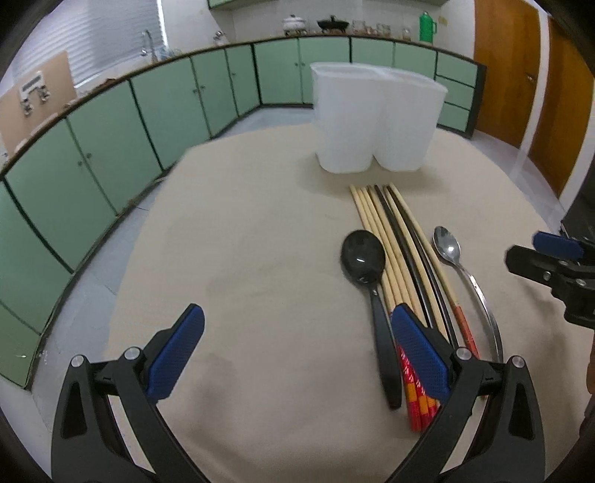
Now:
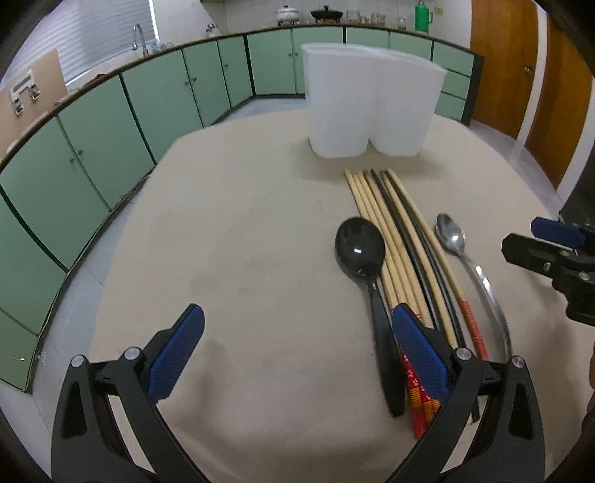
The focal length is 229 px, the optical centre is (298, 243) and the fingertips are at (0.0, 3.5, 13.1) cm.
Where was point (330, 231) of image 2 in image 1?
[335, 242]
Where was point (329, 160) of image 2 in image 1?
[335, 175]
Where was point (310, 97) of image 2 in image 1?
[318, 113]
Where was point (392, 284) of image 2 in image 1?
[392, 291]
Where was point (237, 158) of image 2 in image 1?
[248, 171]
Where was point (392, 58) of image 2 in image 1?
[395, 80]
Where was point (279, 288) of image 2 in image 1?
[286, 294]
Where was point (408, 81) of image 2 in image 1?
[411, 101]
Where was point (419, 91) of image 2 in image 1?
[421, 111]
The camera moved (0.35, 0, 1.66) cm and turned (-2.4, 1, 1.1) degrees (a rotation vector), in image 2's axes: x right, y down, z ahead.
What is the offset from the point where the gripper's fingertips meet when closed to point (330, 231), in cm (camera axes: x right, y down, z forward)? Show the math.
In image 1: (335, 242)
Lens distortion: small
Without the rotation = (335, 242) rotated by (2.4, -1, -1.1) degrees = (331, 232)
Shift in x = 331 - 330 = 1 px, too small to triangulate
Estimated depth ~ 17.8 cm
Right of the camera = (x - centre x) * depth / focal length = (330 - 298) * 17.8 / 229 = 2.5 cm
Down from the camera = (y - centre y) * depth / focal length = (231 - 243) * 17.8 / 229 = -0.9 cm
Offset = (right, down, depth) - fingertips = (2.5, -0.9, 17.8) - (0.0, 3.5, 13.1) = (2.5, -4.4, 4.7) cm
Between the fingers? no
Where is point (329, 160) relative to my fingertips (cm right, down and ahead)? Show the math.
In image 1: (335, 175)
Lens distortion: small
Without the rotation = (335, 175) rotated by (2.4, -1, -1.1) degrees = (330, 164)
Shift in y = 164 - 160 = 4 px, too small to triangulate
Estimated depth ~ 23.7 cm
Right of the camera ~ 3.3 cm
Down from the camera ~ -9.1 cm
Offset = (right, down, depth) - fingertips = (3.3, -9.1, 23.7) - (0.0, 3.5, 13.1) = (3.3, -12.6, 10.6) cm
Between the fingers? no
